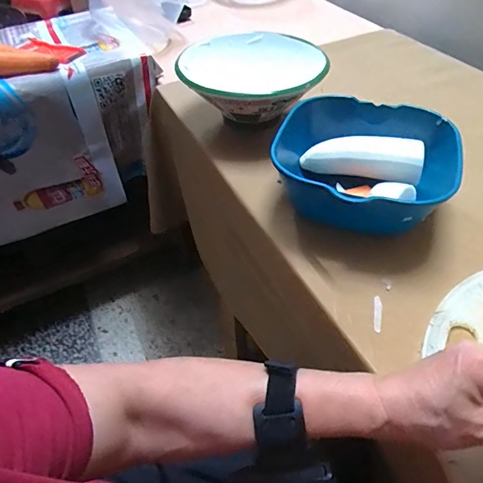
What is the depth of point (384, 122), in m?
0.47
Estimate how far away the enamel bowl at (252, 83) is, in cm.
64.2
